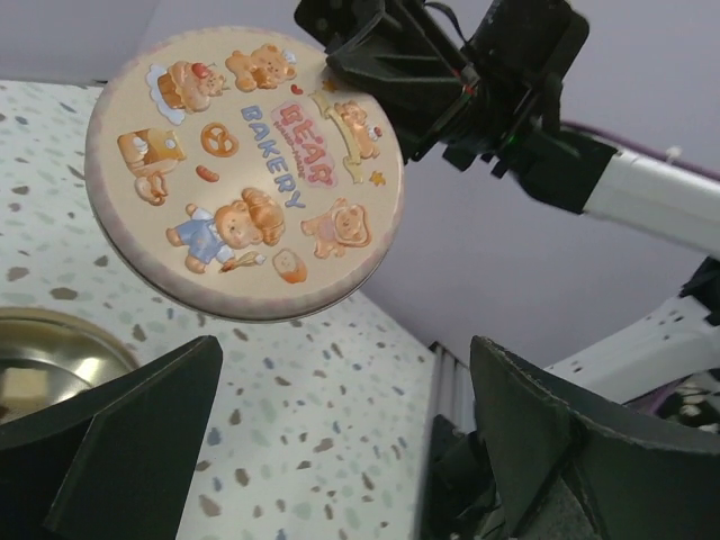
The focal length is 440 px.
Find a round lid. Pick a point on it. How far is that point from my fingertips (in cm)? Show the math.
Where the fingertips would meet: pixel (342, 346), depth ≈ 14.8 cm
Round lid: pixel (243, 173), depth ≈ 17.7 cm
Ahead = object depth − fingertip depth = 17.7 − 14.8 = 2.9 cm
Right of the fingertips ≈ -4.2 cm
Down from the fingertips ≈ -6.5 cm
Straight-line distance = √(ahead² + right² + down²) = √(2.9² + (-4.2)² + (-6.5)²) = 8.3 cm
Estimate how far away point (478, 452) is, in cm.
50.0
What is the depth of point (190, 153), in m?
0.171
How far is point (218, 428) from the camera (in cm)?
39.1
